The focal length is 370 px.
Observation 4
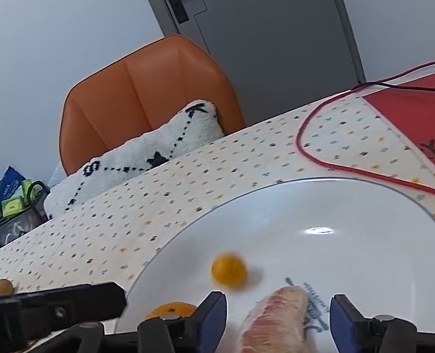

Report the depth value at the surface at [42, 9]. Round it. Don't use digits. Five feet.
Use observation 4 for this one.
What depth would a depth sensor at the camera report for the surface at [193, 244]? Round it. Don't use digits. One foot.
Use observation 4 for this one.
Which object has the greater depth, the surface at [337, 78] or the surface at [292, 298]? The surface at [337, 78].
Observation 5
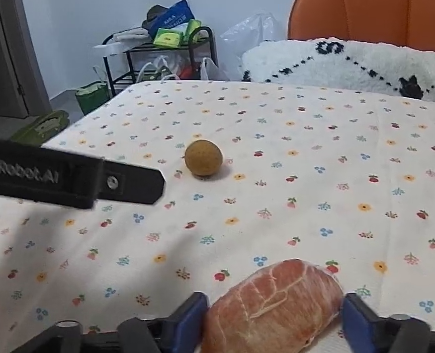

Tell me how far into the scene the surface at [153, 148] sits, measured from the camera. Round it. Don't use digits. One foot.
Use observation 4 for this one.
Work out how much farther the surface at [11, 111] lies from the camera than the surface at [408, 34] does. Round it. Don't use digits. Two feet.
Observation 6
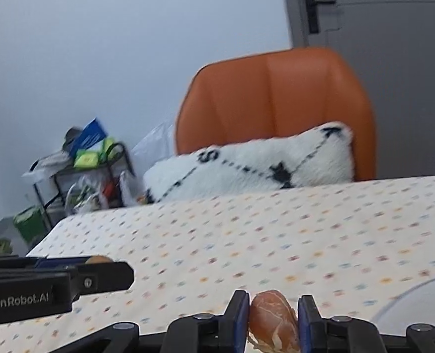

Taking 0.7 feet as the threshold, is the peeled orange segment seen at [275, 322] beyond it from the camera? No.
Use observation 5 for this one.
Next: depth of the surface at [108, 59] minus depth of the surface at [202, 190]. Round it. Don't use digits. Six feet.
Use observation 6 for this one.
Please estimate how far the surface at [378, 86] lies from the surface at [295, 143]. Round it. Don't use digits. Four feet.
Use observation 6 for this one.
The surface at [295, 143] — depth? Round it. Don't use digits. Three feet.
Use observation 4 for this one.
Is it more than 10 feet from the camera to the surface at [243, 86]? No.
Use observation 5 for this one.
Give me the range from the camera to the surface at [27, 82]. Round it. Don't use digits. Eight feet.
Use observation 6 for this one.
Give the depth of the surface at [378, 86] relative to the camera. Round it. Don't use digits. Five feet.
